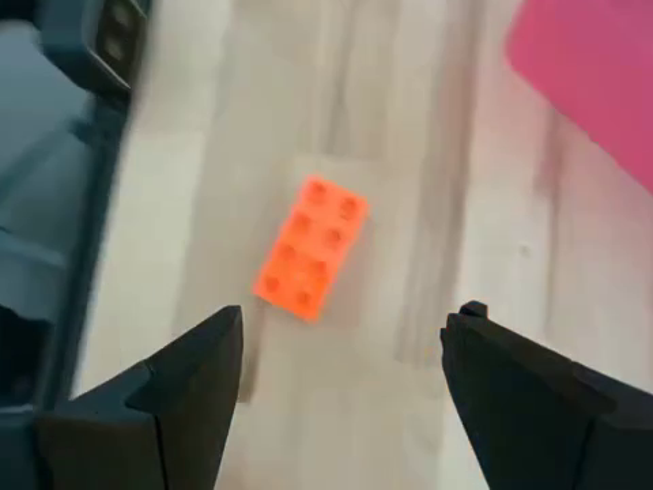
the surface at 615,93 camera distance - 20 cm
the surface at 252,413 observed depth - 22 cm
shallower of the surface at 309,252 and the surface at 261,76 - the surface at 309,252
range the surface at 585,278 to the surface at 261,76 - 20 cm
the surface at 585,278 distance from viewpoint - 23 cm
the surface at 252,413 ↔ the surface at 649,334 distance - 20 cm
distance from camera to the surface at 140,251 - 23 cm
